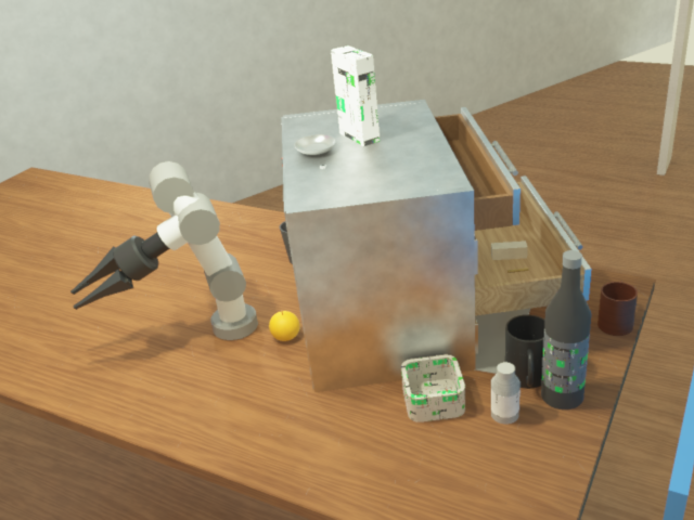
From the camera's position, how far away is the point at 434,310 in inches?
52.37

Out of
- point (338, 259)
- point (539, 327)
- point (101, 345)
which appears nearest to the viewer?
point (338, 259)

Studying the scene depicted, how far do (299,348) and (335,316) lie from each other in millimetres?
235

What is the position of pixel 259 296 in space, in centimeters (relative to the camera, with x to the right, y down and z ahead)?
(-20.0, 8.4, 170.8)

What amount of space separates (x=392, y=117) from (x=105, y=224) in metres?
0.972

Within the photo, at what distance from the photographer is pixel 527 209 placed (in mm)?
1649

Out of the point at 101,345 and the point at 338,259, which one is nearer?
the point at 338,259

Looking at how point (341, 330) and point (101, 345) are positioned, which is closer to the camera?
point (341, 330)

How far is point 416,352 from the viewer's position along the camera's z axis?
1377 millimetres

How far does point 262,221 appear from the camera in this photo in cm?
202.3

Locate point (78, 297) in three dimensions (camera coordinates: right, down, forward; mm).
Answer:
(-635, 89, 1781)

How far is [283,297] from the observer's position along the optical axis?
1.694m

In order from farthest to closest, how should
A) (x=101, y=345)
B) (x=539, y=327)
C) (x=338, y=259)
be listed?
1. (x=101, y=345)
2. (x=539, y=327)
3. (x=338, y=259)

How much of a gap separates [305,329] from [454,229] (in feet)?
1.065

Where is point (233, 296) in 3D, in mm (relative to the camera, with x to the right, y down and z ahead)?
(-232, 75, 1525)

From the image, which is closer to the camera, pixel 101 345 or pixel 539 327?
pixel 539 327

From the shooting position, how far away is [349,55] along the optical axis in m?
1.349

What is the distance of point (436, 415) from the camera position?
4.271 feet

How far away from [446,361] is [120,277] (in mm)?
630

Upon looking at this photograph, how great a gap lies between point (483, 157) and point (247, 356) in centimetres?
62.1

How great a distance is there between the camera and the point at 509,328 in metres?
1.356

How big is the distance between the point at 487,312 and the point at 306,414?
387 millimetres

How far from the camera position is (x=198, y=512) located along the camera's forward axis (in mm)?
2256
